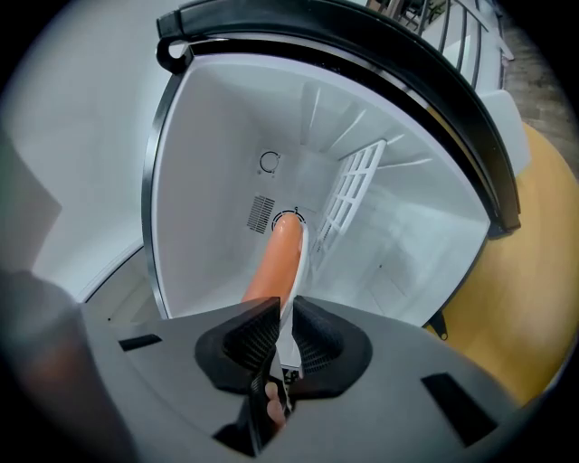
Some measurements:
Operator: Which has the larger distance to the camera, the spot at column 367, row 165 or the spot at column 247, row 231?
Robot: the spot at column 247, row 231
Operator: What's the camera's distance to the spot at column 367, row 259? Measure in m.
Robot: 0.327 m
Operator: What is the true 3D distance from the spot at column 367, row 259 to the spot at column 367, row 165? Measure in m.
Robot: 0.275 m
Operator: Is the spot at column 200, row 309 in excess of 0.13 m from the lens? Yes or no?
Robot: yes
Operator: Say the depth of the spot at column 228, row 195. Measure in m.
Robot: 0.249 m
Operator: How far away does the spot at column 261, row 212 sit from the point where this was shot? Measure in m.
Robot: 0.317 m
